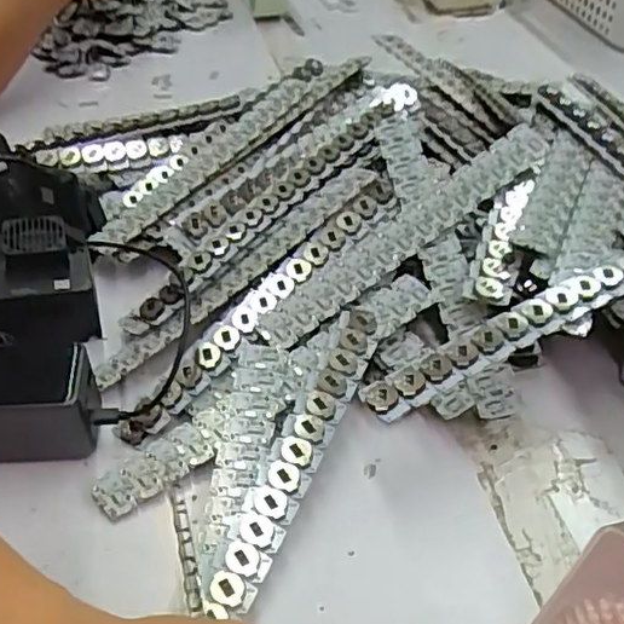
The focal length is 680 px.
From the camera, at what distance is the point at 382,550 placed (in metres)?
0.363

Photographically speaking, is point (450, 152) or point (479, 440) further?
point (450, 152)

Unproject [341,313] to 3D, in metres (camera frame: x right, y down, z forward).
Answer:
(0.019, 0.007, 0.462)

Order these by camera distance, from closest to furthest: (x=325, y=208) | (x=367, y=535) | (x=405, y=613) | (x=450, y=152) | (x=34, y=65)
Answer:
(x=405, y=613)
(x=367, y=535)
(x=325, y=208)
(x=450, y=152)
(x=34, y=65)

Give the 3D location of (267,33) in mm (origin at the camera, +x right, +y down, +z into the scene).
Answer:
(-56, -312, 926)

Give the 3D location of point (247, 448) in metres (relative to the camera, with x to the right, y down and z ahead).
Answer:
(-0.038, 0.082, 0.392)

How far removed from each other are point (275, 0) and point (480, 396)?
0.708 meters

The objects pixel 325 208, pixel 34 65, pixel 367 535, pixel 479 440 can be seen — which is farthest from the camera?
pixel 34 65

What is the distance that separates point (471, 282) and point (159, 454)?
8.90 inches

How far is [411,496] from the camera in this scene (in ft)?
1.297

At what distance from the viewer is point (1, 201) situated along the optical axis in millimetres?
560

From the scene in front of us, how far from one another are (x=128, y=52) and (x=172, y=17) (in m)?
0.105

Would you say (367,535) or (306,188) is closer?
(367,535)

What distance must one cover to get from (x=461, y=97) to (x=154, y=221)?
0.285 m

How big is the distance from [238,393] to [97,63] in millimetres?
548

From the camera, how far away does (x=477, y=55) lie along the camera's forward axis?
891 mm

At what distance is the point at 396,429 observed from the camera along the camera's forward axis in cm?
43.1

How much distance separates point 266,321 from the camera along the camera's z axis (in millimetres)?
458

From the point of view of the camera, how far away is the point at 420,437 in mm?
428

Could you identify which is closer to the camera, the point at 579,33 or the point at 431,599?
the point at 431,599

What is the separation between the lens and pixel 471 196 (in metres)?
0.512

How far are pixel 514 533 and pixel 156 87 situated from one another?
62.9 centimetres

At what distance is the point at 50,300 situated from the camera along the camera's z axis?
46.2cm
